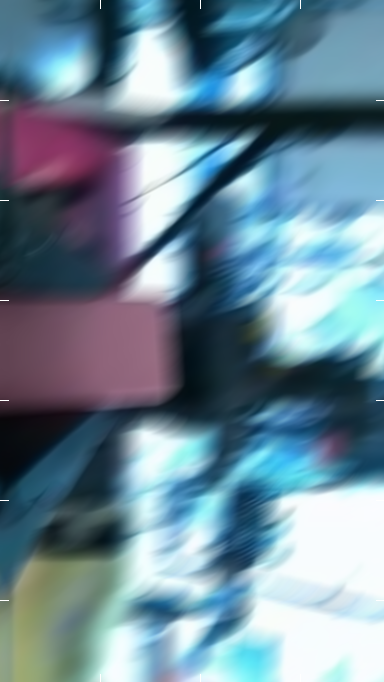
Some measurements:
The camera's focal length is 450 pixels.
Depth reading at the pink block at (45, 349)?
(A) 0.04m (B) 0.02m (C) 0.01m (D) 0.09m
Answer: (D) 0.09m
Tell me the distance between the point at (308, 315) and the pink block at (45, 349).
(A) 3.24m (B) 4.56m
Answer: (A) 3.24m
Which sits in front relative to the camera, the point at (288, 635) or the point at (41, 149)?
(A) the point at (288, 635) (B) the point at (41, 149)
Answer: (B) the point at (41, 149)
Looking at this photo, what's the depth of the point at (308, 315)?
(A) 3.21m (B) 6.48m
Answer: (A) 3.21m
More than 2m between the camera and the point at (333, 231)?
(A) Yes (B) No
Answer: (A) Yes
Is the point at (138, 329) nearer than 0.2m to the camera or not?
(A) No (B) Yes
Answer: (B) Yes
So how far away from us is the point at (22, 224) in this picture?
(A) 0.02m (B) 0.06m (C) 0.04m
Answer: (B) 0.06m
